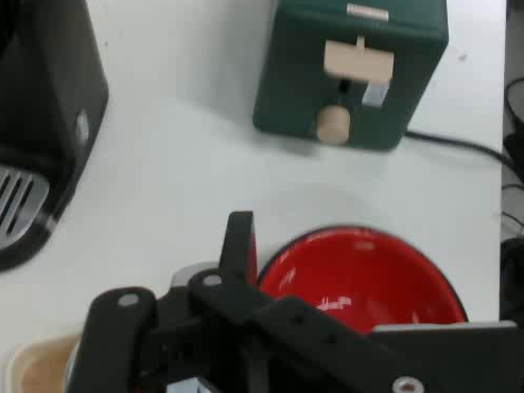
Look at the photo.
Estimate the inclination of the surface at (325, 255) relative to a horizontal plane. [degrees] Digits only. 53
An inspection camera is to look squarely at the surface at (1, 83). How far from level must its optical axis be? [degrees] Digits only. 3
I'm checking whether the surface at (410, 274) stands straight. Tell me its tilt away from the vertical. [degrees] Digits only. 35
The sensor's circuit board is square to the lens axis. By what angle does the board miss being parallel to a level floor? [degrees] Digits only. 28
